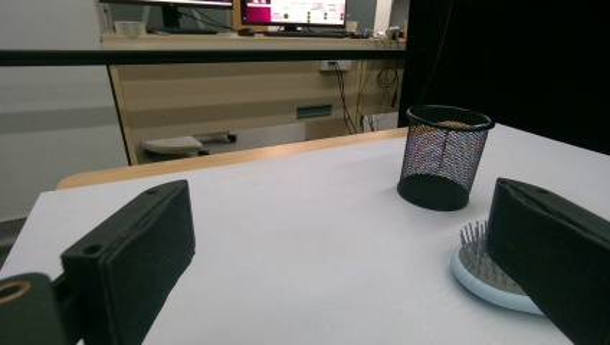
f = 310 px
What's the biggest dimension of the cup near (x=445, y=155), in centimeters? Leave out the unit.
12.6
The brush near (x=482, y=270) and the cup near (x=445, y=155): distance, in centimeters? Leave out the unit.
12.4
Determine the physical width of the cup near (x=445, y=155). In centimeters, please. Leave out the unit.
7.7
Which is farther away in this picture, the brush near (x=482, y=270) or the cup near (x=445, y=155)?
cup
